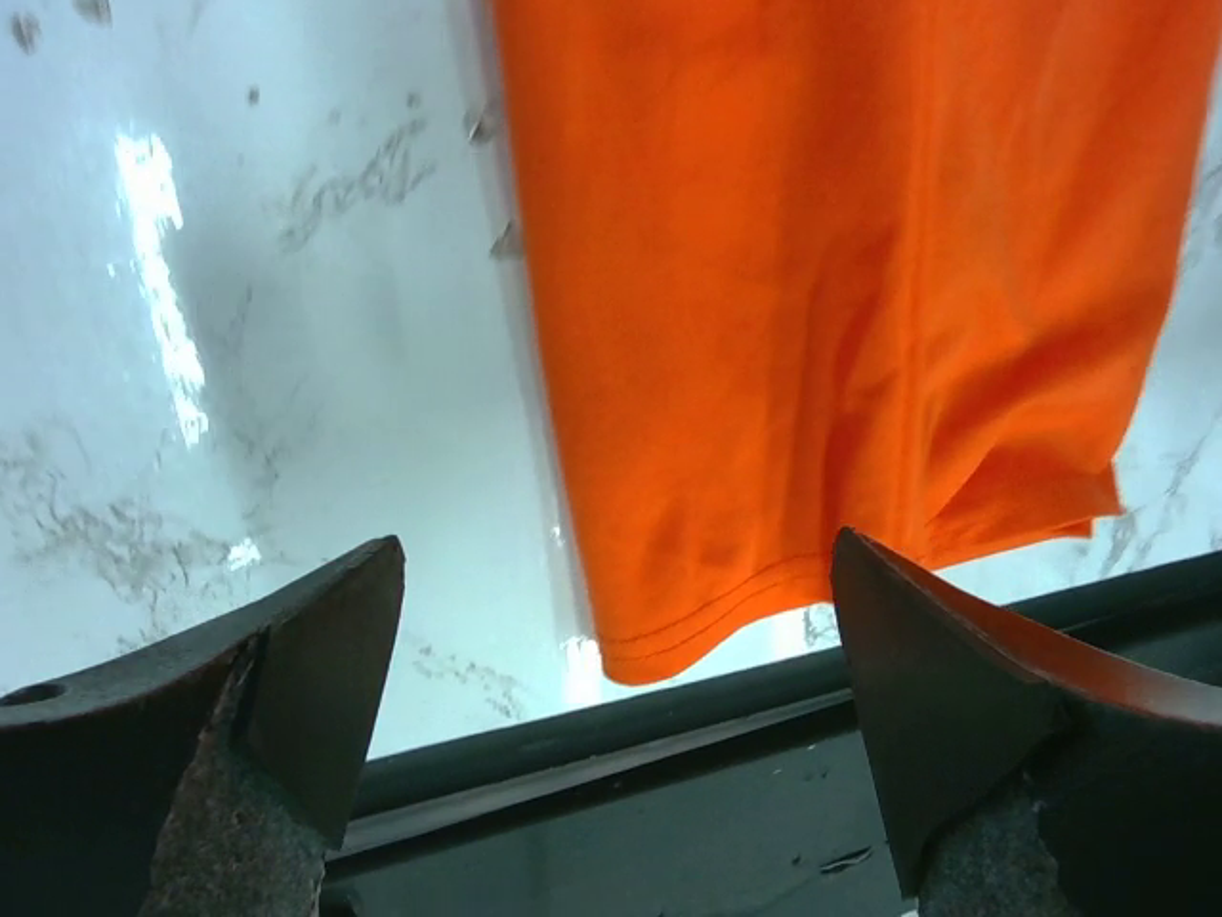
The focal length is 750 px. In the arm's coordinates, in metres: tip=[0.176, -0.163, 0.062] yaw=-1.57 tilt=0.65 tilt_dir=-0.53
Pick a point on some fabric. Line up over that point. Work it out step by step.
Fabric: pixel (850, 247)
Going straight down, the gripper lands at: (543, 470)
Error right in the image ≈ 0.077 m
Error up in the image ≈ 0.056 m
Image right, in the arm's axes = (cos(yaw), sin(yaw)) = (cos(-1.57), sin(-1.57)) = (0.001, -1.000)
Image up, in the arm's axes = (-sin(yaw), cos(yaw)) = (1.000, 0.001)
Move = error right · image right + error up · image up = 0.077 · (0.001, -1.000) + 0.056 · (1.000, 0.001) = (0.056, -0.077) m
Target = tip + move = (0.176, -0.163) + (0.056, -0.077) = (0.232, -0.240) m
Distance to move = √(0.056² + (-0.077)²) = 0.095 m
Already lined up (within 0.02 m)? 0.095 ≥ 0.02, so no
